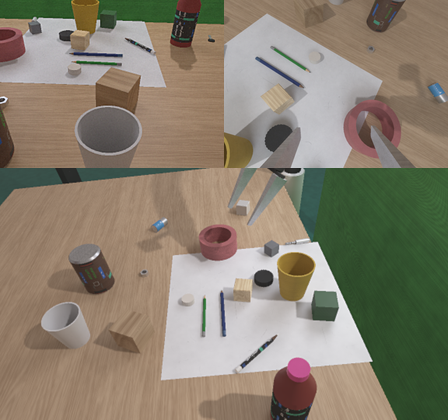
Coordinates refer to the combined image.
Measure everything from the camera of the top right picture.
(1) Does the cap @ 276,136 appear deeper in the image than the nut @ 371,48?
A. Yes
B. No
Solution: B
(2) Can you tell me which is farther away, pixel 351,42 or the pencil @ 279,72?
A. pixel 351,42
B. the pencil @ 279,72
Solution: A
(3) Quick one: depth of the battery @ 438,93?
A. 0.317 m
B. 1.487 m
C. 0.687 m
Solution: A
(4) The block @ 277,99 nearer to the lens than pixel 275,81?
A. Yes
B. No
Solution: A
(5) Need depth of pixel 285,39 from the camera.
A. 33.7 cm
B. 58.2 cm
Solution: A
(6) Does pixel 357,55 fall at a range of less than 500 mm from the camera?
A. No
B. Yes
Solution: B
